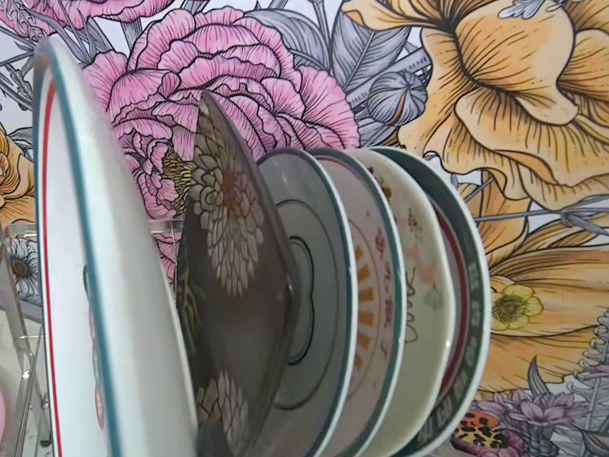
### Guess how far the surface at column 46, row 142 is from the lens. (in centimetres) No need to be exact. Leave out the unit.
15

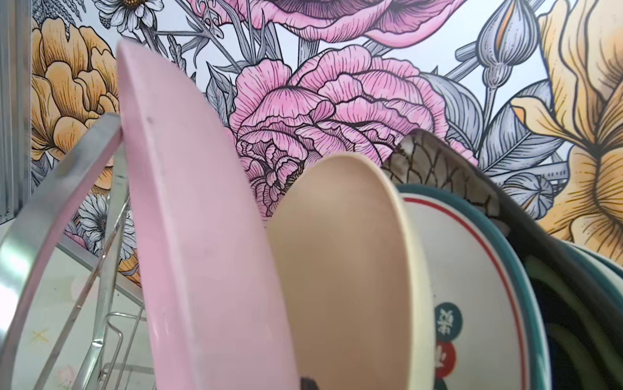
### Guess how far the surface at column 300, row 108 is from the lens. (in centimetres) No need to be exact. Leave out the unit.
39

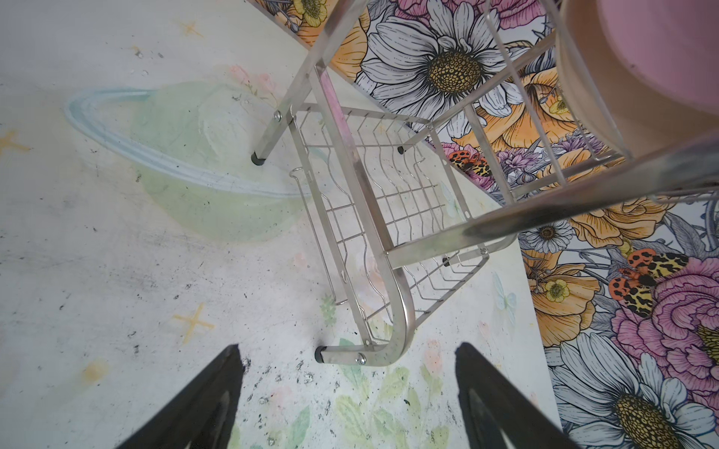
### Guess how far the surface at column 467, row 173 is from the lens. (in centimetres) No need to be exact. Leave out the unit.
73

